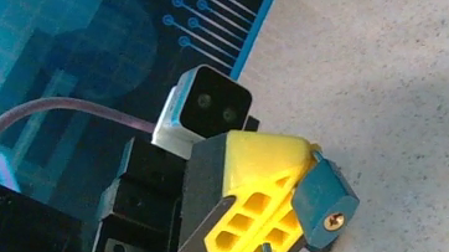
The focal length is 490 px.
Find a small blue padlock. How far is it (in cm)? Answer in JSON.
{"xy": [325, 201], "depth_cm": 17.6}
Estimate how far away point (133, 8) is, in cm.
78.3
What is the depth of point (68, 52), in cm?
73.3
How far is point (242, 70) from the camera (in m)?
0.777
